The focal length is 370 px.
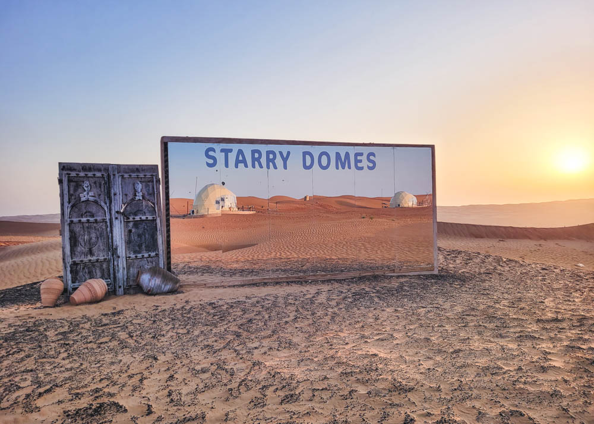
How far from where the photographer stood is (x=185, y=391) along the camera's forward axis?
11.3ft

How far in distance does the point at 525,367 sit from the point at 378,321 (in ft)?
6.84

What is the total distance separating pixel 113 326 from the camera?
5488 mm

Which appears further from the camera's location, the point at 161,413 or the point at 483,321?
the point at 483,321

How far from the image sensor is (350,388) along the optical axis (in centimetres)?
346

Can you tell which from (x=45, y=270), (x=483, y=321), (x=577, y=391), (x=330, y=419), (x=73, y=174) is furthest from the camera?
(x=45, y=270)

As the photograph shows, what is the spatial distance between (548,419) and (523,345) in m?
1.83

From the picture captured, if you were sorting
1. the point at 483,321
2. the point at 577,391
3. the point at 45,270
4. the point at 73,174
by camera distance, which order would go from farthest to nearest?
the point at 45,270 → the point at 73,174 → the point at 483,321 → the point at 577,391

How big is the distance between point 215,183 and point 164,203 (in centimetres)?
113

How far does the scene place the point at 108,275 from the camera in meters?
7.25

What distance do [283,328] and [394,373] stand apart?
6.45 ft

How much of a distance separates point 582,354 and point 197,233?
22.5 feet

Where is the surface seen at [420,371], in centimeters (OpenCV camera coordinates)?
(129, 167, 384)

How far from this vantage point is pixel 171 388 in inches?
138

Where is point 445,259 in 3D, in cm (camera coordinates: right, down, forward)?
(528, 168, 1310)

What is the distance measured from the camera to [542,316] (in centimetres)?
605

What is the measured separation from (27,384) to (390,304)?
17.6 ft

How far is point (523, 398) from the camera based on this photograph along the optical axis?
332 centimetres

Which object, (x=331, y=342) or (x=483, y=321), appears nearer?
(x=331, y=342)

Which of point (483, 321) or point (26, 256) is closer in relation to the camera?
point (483, 321)

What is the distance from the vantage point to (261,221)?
27.8 feet

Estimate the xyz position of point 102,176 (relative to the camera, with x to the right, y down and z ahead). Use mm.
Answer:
(-3836, -709, 7250)

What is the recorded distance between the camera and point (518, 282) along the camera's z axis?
9367 mm
